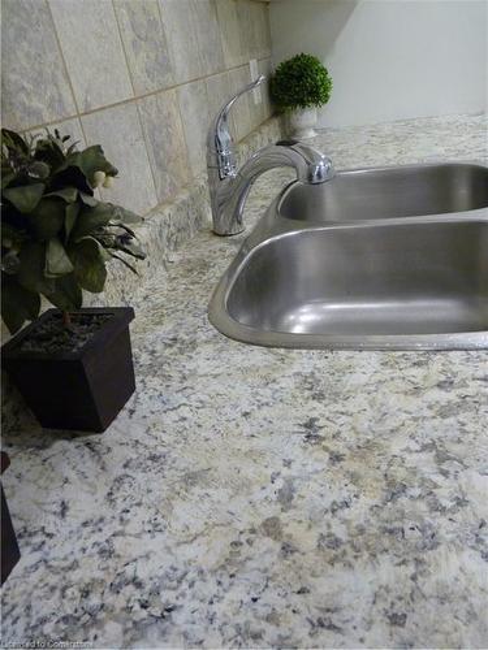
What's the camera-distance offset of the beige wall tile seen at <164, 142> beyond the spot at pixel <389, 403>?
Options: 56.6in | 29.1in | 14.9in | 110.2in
14.9in
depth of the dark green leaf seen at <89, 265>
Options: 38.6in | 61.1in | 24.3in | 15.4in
24.3in
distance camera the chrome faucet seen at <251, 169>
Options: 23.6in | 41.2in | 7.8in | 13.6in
41.2in
